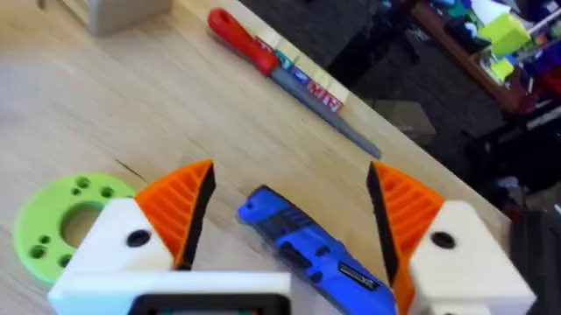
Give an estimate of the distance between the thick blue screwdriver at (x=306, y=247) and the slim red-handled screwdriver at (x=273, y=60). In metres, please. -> 0.25
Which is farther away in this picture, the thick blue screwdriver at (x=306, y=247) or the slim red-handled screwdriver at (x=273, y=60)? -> slim red-handled screwdriver
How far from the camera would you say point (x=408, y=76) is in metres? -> 2.54
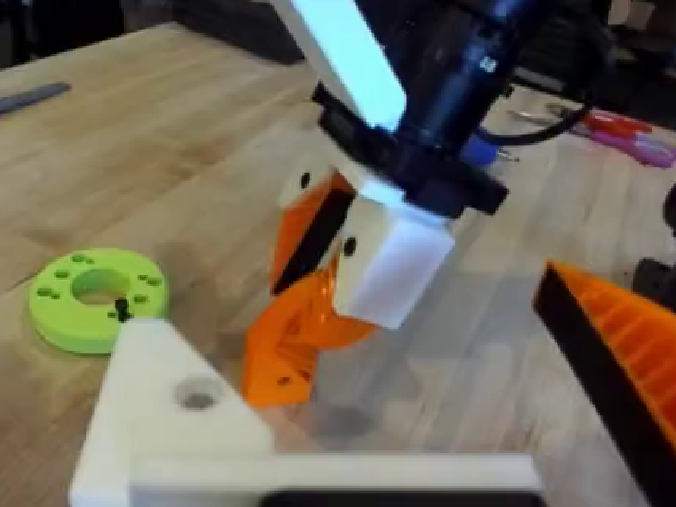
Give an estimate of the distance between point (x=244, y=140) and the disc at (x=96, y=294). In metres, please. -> 0.28
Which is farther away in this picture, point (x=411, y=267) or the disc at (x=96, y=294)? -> disc at (x=96, y=294)
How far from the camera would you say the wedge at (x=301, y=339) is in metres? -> 0.31
